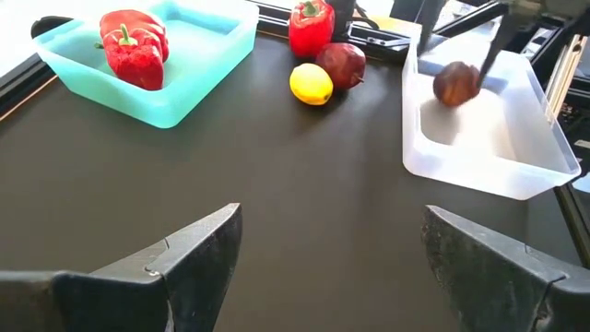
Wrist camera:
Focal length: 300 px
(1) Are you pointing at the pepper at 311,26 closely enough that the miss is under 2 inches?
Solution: no
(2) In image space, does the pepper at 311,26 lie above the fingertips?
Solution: Yes.
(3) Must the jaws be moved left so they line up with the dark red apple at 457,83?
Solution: no
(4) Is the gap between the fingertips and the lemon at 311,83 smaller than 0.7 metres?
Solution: yes
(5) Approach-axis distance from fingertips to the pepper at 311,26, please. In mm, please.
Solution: Roughly 423 millimetres ahead of the tips.
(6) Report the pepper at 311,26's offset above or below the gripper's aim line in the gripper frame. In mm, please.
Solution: It's 107 millimetres up in the gripper's frame.
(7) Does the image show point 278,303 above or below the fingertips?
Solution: Point 278,303 appears below the fingertips in the image.
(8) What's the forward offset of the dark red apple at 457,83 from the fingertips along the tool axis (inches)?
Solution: Roughly 13.5 inches.
